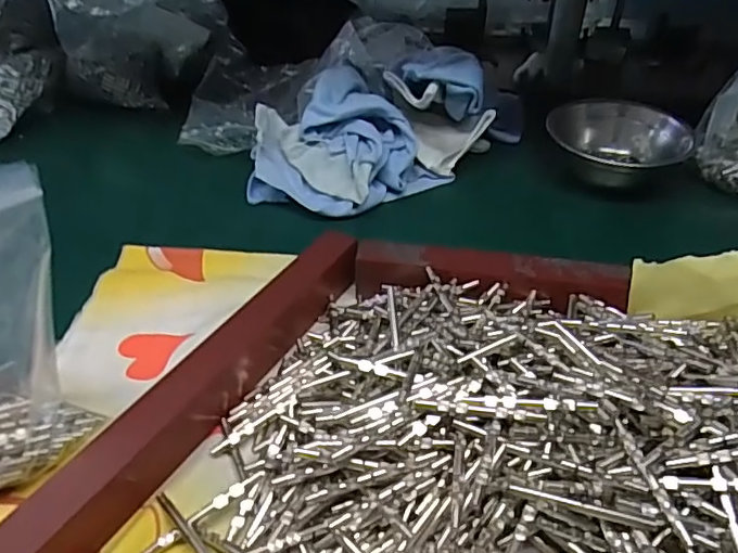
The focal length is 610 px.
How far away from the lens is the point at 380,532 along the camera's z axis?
302 millimetres

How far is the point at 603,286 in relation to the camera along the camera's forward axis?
40.6 centimetres

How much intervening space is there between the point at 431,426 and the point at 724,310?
223mm

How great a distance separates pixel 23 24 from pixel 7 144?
15.2cm

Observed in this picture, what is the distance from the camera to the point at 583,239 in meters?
0.530

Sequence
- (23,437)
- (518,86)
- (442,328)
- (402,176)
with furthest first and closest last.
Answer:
(518,86) → (402,176) → (442,328) → (23,437)

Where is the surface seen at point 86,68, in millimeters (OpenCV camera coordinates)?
(-302, -222, 650)

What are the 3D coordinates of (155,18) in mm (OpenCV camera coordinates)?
(-234, -283, 668)

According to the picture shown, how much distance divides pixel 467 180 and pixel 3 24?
0.534 meters

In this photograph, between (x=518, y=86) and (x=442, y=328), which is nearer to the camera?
(x=442, y=328)

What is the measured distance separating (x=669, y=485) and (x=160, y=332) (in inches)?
12.80

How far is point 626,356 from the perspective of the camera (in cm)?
35.4

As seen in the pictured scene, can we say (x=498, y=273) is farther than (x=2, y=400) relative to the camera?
Yes

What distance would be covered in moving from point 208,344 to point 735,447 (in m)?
0.285

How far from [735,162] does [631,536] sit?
403 millimetres

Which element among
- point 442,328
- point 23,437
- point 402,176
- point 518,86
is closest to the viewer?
point 23,437

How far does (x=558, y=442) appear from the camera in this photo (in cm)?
31.1

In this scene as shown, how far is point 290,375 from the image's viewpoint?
372 millimetres

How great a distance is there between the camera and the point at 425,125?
1.950ft

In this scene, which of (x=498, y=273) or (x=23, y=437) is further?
(x=498, y=273)

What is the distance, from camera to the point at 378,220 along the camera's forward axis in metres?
0.533

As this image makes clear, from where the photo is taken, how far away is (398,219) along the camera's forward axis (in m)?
0.536

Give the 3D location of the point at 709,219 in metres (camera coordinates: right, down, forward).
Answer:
(0.304, -0.051, 0.545)
